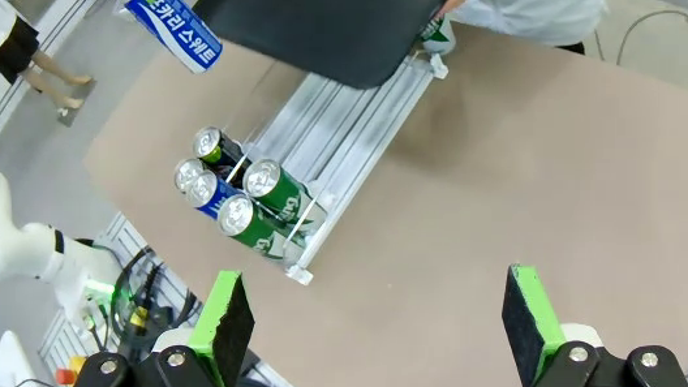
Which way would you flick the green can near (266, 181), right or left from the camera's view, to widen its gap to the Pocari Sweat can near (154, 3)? right
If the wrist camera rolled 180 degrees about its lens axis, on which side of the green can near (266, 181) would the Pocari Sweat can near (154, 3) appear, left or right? right
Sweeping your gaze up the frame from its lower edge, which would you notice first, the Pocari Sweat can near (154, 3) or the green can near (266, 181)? the green can
